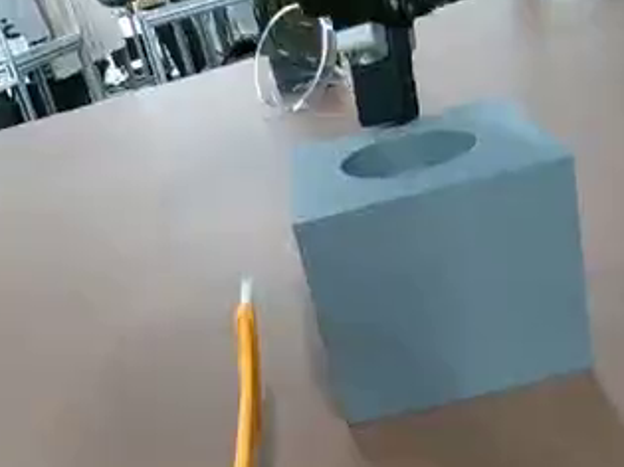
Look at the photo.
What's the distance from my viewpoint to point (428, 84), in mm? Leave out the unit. 804
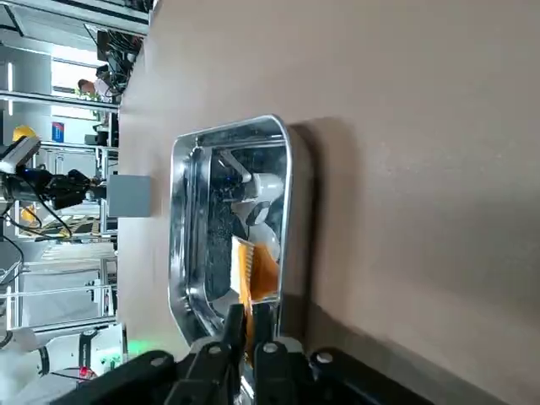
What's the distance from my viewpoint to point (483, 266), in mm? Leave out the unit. 97
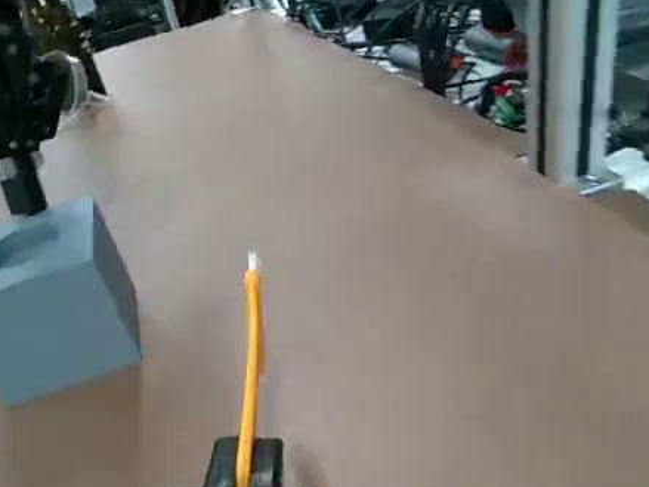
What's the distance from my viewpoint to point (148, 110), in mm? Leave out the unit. 833
